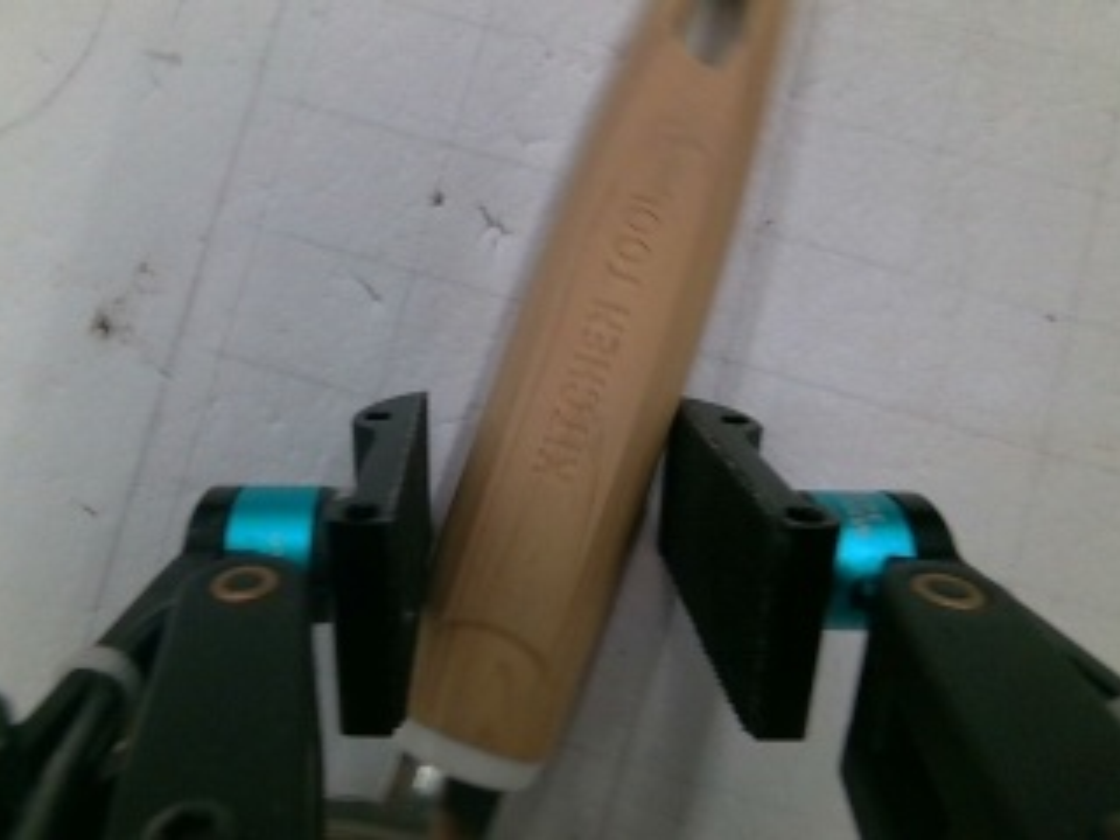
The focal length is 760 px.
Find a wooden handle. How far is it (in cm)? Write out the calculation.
Location: (593, 376)
Edges: (457, 776), (695, 62)
Size in pixels = sqrt((695 - 457)^2 + (776 - 62)^2) = 753 px
True size: about 8.7 cm
Distance from the camera = focal length * true size / size in pixels = 760 * 8.7 / 753 = 8.8 cm
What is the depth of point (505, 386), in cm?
8.7
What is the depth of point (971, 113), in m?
0.112
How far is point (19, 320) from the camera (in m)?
0.111
